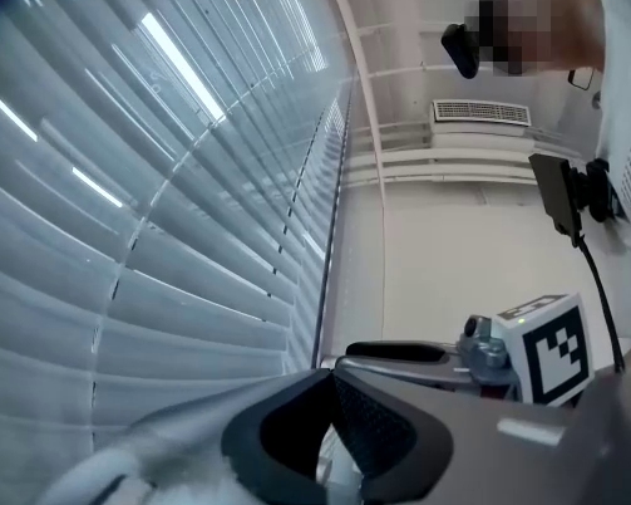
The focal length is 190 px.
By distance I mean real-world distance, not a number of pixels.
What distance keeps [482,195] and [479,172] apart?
0.449 m

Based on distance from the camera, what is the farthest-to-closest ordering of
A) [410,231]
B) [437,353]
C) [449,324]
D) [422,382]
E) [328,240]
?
[410,231] → [449,324] → [328,240] → [437,353] → [422,382]

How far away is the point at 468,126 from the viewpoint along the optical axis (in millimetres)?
1145

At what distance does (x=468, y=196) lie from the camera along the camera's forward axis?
1613 millimetres

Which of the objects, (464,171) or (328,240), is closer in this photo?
(328,240)

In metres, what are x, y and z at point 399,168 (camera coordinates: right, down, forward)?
(0.702, -0.722, 1.471)

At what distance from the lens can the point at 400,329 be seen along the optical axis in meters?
1.247

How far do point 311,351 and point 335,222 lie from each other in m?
0.143

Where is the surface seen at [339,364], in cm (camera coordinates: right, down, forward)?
(1.8, 8.8, 13.3)

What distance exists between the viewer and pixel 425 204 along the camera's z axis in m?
1.719

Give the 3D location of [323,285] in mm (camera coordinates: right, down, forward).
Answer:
(8, 34, 188)

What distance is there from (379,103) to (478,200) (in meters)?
1.401

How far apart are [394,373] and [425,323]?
4.603 ft

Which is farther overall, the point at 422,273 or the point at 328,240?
the point at 422,273

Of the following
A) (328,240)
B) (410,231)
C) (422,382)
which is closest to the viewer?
(422,382)

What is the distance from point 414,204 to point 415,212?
119 mm

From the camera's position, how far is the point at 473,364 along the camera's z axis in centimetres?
9.8

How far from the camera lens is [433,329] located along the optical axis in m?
1.166

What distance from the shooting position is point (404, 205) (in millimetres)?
1786

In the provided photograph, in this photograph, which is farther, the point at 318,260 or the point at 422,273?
the point at 422,273

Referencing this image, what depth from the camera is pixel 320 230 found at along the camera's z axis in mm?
215

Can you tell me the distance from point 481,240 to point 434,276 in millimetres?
603

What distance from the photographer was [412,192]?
184.2 cm
